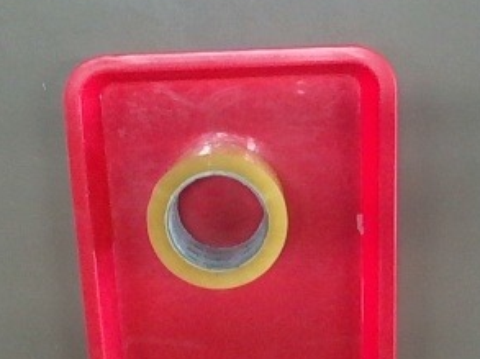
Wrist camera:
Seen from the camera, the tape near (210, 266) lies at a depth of 21 in.
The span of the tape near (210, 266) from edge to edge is 4 in.
